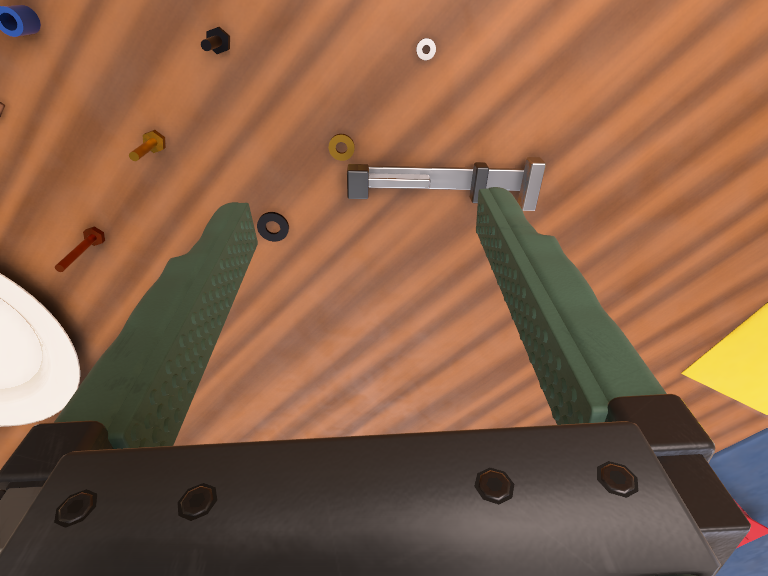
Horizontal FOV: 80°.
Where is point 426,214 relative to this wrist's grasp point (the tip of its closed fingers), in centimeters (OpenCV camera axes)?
(5.0, -4.9, 30.0)

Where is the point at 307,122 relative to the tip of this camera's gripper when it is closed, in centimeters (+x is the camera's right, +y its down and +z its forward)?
(-6.2, -12.4, 24.6)

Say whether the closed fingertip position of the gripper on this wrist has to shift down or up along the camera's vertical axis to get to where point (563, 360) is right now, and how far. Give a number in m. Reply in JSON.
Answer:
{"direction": "down", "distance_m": 0.040}

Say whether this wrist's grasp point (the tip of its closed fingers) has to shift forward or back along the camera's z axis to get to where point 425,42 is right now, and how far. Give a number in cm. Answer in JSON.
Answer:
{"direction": "forward", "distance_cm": 20.9}

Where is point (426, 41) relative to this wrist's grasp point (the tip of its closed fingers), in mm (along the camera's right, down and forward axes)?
(42, -176, 208)

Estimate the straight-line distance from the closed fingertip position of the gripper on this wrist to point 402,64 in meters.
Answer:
0.276

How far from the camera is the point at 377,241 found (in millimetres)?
482

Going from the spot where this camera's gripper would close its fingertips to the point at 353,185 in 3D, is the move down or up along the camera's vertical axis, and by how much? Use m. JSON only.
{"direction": "up", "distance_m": 0.068}

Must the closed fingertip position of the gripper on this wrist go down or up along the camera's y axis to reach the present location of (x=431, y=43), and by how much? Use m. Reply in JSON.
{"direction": "up", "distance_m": 0.175}

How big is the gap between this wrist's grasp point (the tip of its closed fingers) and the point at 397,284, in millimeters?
348

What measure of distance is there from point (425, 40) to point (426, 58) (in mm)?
13

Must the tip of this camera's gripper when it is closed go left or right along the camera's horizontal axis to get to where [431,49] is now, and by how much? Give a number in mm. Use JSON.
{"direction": "right", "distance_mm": 46}

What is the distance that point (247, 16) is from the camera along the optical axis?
36.5 cm

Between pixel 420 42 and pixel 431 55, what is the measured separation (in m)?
0.014

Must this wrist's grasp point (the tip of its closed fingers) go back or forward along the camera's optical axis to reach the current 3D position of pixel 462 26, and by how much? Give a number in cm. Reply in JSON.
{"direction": "forward", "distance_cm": 20.6}

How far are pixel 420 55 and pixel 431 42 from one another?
0.51 inches

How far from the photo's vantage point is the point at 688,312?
545 millimetres

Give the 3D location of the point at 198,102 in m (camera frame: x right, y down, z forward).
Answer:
(-0.163, -0.163, 0.401)

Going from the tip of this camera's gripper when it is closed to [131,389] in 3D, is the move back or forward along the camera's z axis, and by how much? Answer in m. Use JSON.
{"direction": "back", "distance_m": 0.078}

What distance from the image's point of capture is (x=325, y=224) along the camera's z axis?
1.540 ft
